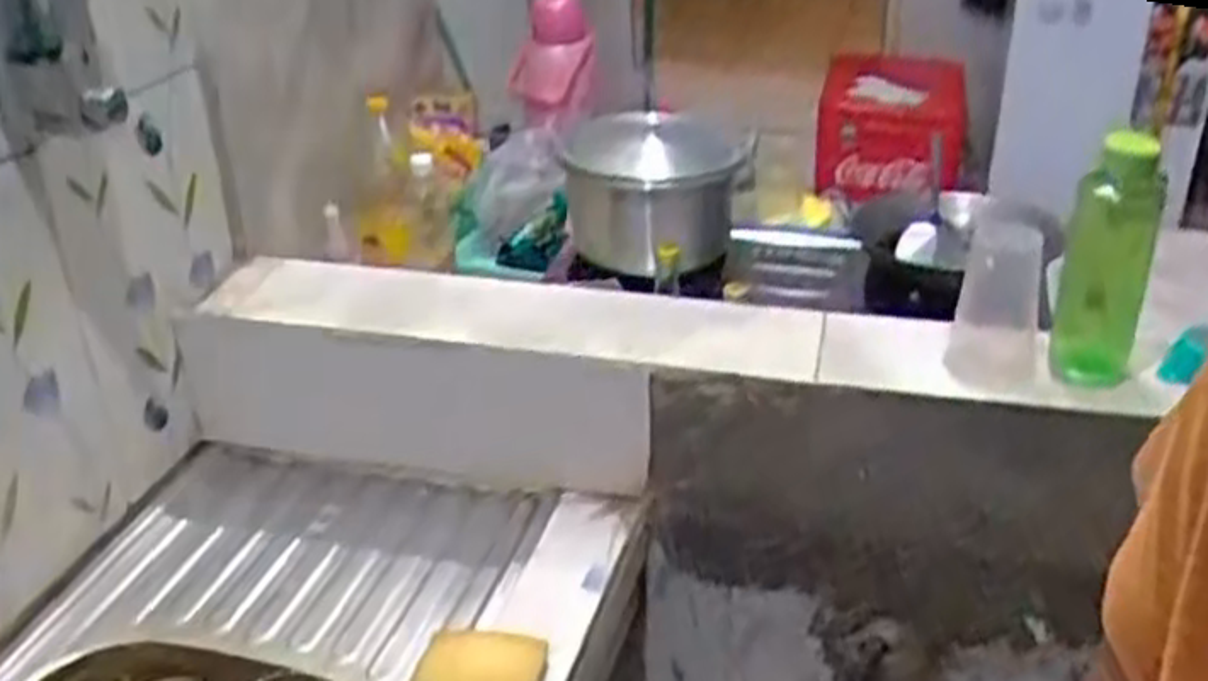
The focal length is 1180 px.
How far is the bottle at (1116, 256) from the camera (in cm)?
104.4
